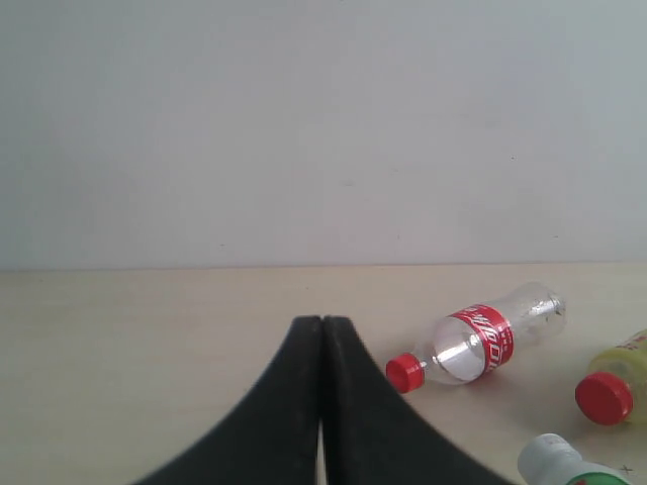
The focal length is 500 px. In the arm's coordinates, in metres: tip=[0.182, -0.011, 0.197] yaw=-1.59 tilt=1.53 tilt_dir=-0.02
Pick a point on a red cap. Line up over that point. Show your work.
Red cap: at (603, 396)
Spot straight below the gripper: below the picture
Error right in the picture ≈ 0.242 m
Error up in the picture ≈ 0.228 m
Picture right, in the arm's axes = (cos(yaw), sin(yaw)) = (cos(-1.59), sin(-1.59)) = (-0.019, -1.000)
Picture up, in the arm's axes = (-sin(yaw), cos(yaw)) = (1.000, -0.019)
Move = error right * picture right + error up * picture up = 0.242 * (-0.019, -1.000) + 0.228 * (1.000, -0.019) = (0.223, -0.246) m
Goal = tip + move = (0.182, -0.011) + (0.223, -0.246) = (0.405, -0.257) m
Length of the move = sqrt(0.223^2 + (-0.246)^2) = 0.332 m
Lined up before moving (within 0.02 m)? 0.332 >= 0.02, so no
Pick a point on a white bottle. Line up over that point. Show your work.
White bottle: at (549, 462)
Spot straight below the gripper: below the picture
Error right in the picture ≈ 0.151 m
Error up in the picture ≈ 0.136 m
Picture right, in the arm's axes = (cos(yaw), sin(yaw)) = (cos(-1.59), sin(-1.59)) = (-0.019, -1.000)
Picture up, in the arm's axes = (-sin(yaw), cos(yaw)) = (1.000, -0.019)
Move = error right * picture right + error up * picture up = 0.151 * (-0.019, -1.000) + 0.136 * (1.000, -0.019) = (0.133, -0.154) m
Goal = tip + move = (0.182, -0.011) + (0.133, -0.154) = (0.315, -0.165) m
Length of the move = sqrt(0.133^2 + (-0.154)^2) = 0.203 m
Lined up before moving (within 0.02 m)? 0.203 >= 0.02, so no
